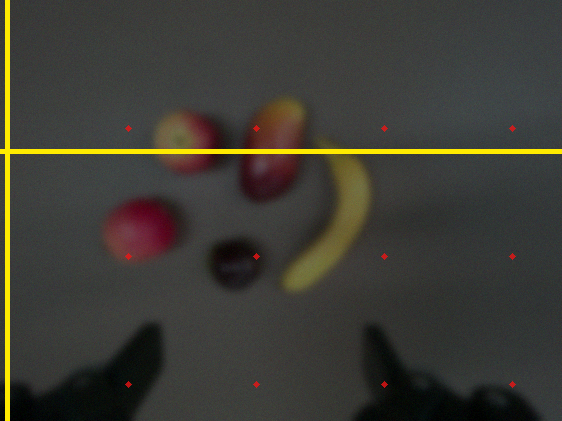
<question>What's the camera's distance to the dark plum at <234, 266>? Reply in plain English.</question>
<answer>In this image, the depth of the dark plum at <234, 266> is roughly 0.394 m.</answer>
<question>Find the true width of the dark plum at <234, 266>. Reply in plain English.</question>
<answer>Edge to edge, the dark plum at <234, 266> spans 0.061 m.</answer>
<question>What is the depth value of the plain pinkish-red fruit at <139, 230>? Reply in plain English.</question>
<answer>In this image, the depth of the plain pinkish-red fruit at <139, 230> is roughly 0.380 m.</answer>
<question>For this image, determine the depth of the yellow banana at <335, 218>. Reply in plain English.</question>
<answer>The yellow banana at <335, 218> is at a depth of 0.398 m.</answer>
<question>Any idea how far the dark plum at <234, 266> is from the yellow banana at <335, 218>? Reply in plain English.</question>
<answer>The estimated distance from the yellow banana at <335, 218> to the dark plum at <234, 266> is 0.130 m.</answer>
